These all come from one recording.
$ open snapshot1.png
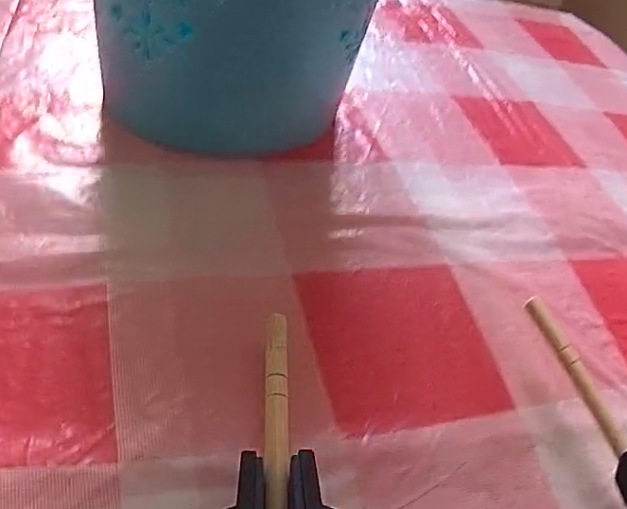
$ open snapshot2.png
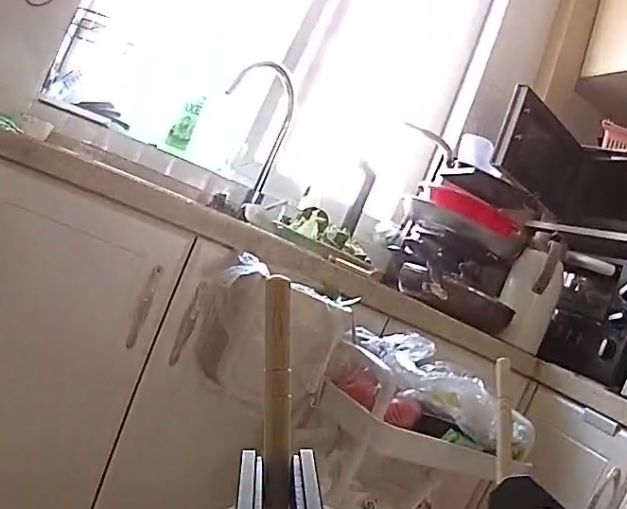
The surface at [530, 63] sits 168.0 cm from the camera.
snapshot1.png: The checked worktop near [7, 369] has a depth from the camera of 13.3 cm.
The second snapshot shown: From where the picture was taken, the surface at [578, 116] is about 166.8 cm away.
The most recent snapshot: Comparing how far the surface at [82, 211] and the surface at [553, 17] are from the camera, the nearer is the surface at [82, 211].
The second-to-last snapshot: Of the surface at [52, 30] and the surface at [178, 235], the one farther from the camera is the surface at [52, 30].
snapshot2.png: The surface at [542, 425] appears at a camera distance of 105.9 cm.
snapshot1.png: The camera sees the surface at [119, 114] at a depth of 21.2 cm.
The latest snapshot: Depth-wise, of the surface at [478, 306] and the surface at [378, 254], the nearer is the surface at [478, 306].
